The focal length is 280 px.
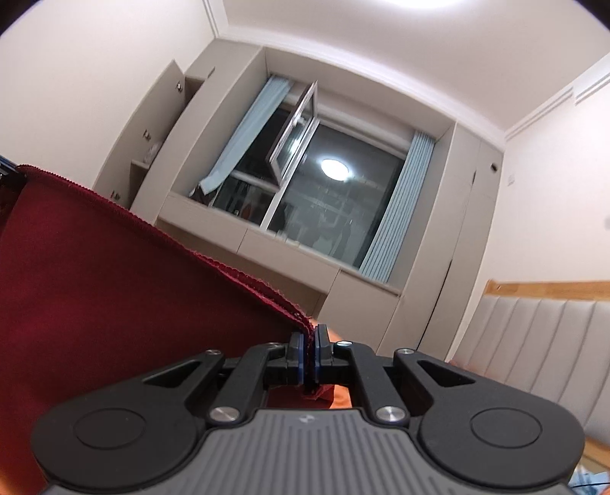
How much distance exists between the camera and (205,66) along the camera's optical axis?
6.361ft

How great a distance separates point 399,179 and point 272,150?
1165mm

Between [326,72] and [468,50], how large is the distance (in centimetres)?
126.5

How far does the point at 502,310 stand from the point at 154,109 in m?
2.775

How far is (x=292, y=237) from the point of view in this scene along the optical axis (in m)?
2.695

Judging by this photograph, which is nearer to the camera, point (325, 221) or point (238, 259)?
point (238, 259)

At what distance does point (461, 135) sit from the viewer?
1.948 metres

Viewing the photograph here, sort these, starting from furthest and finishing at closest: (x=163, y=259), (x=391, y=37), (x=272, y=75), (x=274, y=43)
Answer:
(x=272, y=75) → (x=274, y=43) → (x=391, y=37) → (x=163, y=259)

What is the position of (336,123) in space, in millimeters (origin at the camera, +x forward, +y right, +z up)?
(2605, 291, 1431)

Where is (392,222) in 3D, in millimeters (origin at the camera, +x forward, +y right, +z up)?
(2332, 718, 358)

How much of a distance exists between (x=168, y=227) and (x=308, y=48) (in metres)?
1.956

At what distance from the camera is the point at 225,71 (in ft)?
6.351

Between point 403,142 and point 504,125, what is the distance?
3.470 ft

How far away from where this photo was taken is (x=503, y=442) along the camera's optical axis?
40 millimetres

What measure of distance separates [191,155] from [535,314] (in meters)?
2.352

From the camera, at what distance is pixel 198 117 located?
1898mm

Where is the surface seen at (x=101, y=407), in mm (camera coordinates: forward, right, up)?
(50, -51, -36)

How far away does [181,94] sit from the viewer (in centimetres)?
203.2

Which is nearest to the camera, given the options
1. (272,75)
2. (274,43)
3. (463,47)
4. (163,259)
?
(163,259)

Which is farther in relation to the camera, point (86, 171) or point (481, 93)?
point (481, 93)

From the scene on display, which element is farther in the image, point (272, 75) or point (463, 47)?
point (272, 75)

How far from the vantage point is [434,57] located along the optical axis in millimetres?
1625

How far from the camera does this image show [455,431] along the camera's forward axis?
0.048 m
